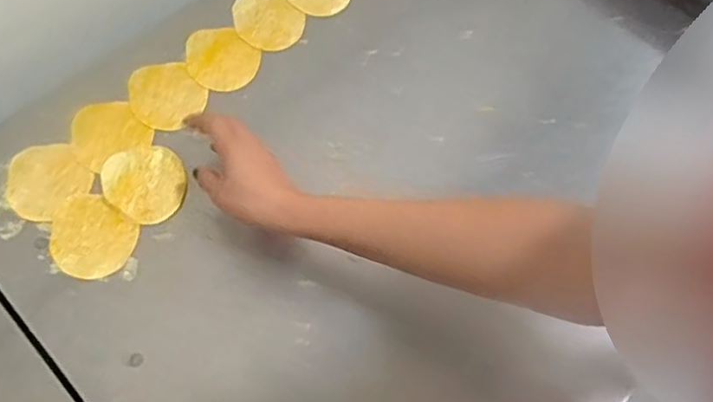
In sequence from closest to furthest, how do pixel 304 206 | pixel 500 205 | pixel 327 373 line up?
pixel 500 205 < pixel 304 206 < pixel 327 373

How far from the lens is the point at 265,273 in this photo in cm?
56.5

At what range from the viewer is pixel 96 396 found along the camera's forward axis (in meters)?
0.509

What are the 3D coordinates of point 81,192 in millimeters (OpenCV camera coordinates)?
(-263, -8, 586)

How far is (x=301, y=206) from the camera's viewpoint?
0.473 meters

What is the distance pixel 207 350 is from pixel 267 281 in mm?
79

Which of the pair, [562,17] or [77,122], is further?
[562,17]

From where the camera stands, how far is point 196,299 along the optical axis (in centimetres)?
54.9

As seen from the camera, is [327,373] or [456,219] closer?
[456,219]

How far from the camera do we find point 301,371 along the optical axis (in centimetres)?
52.1

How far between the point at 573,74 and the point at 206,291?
1.463 ft

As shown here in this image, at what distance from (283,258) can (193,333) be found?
10.2 cm

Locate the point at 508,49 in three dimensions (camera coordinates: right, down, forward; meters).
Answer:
(0.170, -0.168, 0.665)

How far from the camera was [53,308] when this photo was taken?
1.767 ft

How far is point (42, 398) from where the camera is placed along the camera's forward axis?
0.510 meters

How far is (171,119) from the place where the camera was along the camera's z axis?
0.624 meters

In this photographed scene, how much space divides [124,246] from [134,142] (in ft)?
0.360

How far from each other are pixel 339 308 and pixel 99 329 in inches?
8.19

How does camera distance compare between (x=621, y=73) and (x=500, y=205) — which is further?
(x=621, y=73)

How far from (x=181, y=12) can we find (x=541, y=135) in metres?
0.427

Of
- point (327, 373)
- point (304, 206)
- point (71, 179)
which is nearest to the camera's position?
point (304, 206)

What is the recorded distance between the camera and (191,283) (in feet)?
1.818

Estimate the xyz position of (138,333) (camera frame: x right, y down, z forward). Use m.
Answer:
(-0.188, 0.115, 0.531)
